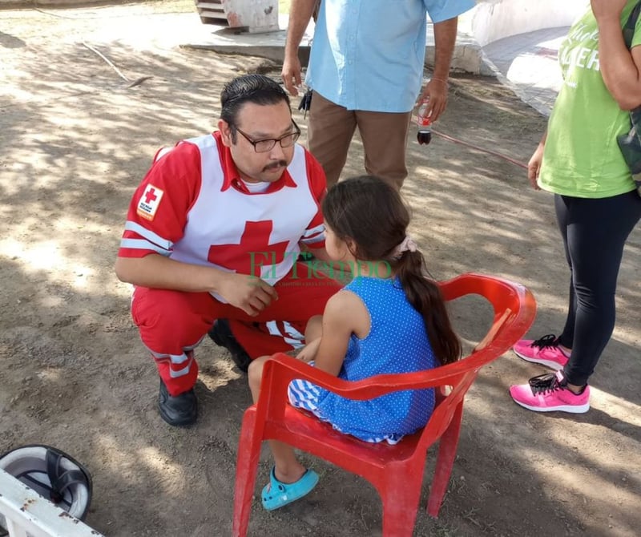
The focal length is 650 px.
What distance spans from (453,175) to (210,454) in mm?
3291

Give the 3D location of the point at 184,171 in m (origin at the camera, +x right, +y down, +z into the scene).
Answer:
(-0.46, -0.33, 2.19)

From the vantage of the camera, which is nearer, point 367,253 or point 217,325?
point 367,253

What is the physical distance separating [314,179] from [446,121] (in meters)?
4.16

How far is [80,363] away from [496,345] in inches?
73.7

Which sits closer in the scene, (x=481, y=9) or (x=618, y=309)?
(x=618, y=309)

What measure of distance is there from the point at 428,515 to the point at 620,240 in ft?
3.69

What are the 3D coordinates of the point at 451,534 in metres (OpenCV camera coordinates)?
(0.42, 0.85, 2.09)

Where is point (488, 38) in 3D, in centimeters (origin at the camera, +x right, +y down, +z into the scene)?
(279, -384, 1085)

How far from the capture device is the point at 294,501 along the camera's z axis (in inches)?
85.3

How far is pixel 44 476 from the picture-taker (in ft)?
6.73

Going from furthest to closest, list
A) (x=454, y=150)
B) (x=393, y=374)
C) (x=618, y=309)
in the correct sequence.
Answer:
(x=454, y=150)
(x=618, y=309)
(x=393, y=374)

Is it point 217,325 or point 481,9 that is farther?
point 481,9

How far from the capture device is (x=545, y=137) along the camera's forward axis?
96.5 inches

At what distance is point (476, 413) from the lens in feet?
8.58

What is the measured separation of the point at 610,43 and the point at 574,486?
1.48 meters

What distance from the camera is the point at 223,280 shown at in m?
2.17

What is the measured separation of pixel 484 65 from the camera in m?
8.06

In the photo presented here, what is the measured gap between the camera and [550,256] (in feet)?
12.6

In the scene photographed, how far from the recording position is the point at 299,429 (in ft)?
5.97

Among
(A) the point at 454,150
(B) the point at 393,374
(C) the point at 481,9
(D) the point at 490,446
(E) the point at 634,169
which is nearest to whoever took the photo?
(B) the point at 393,374

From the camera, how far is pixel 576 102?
7.04 ft

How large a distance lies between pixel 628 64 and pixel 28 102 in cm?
540
